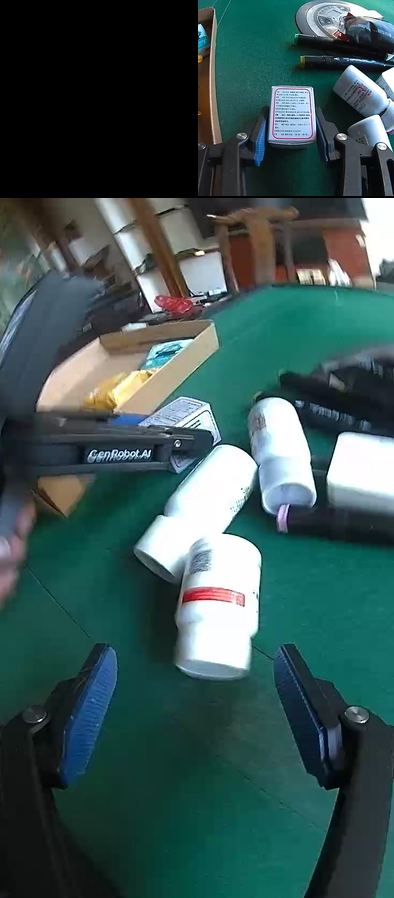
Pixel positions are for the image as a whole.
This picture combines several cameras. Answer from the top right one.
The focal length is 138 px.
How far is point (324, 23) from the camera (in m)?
0.228
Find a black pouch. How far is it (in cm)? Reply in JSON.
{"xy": [377, 34], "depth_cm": 15.5}
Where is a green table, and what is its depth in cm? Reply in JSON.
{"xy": [258, 33], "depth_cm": 20.7}
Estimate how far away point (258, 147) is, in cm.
7.5
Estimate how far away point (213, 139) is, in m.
0.089
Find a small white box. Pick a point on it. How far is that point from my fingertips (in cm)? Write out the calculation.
Where the fingertips would meet: at (290, 114), depth: about 13.1 cm
Small white box: at (292, 114), depth: about 9.7 cm
Forward = object depth - fingertip depth = 9.7 - 13.1 = -3.4 cm
Right of the fingertips: about 0.2 cm
Down from the fingertips: about -0.9 cm
Total distance = sqrt(forward^2 + right^2 + down^2) = sqrt((-3.4)^2 + 0.2^2 + (-0.9)^2) = 3.5 cm
